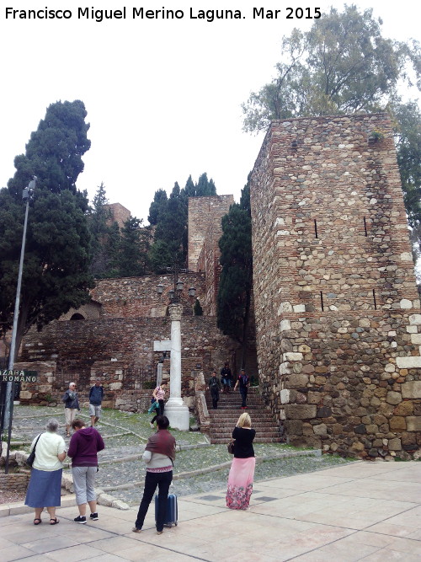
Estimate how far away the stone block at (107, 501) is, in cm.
653.9
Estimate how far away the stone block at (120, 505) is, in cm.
629.1
